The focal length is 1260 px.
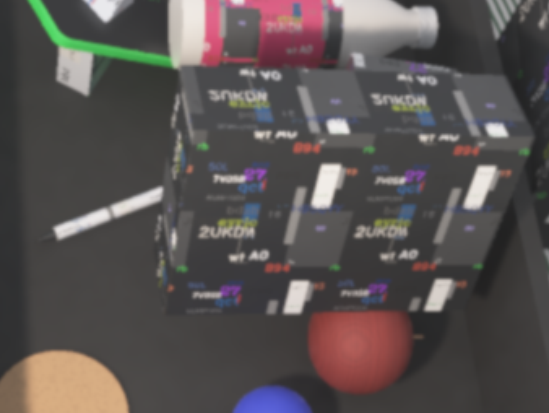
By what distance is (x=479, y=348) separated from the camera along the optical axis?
90.5cm

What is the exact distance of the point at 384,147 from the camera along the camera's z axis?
0.731 metres

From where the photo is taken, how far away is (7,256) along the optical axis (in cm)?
88.3

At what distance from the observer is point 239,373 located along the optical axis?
2.874 feet

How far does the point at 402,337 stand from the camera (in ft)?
2.747

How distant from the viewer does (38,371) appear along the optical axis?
0.844 metres

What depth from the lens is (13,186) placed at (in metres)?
0.910

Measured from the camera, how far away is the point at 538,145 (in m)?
0.900
